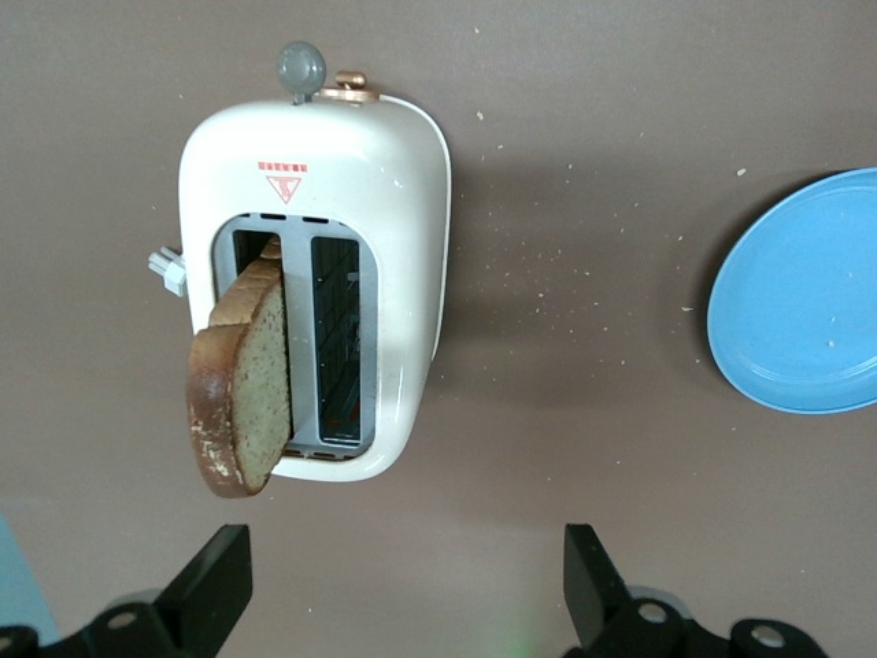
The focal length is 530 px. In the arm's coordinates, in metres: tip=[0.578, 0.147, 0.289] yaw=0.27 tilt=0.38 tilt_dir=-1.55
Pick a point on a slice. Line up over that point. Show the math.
Slice: at (247, 377)
Where the gripper would land: (464, 250)
Offset right in the picture ≈ -0.088 m
Offset up in the picture ≈ 0.005 m (as if seen from straight overhead; perspective puts the point's pixel below the landing spot)
Picture right, in the arm's axes = (cos(yaw), sin(yaw)) = (cos(0.27), sin(0.27)) = (0.964, 0.267)
Picture up, in the arm's axes = (-sin(yaw), cos(yaw)) = (-0.267, 0.964)
Move = offset right × picture right + offset up × picture up = -0.088 × (0.964, 0.267) + 0.005 × (-0.267, 0.964) = (-0.086, -0.019) m
Goal = tip + move = (0.578, 0.147) + (-0.086, -0.019) = (0.492, 0.128) m
Distance to move = √((-0.086)² + (-0.019)²) = 0.088 m
Lined up to begin with (within 0.02 m)? 0.088 ≥ 0.02, so no
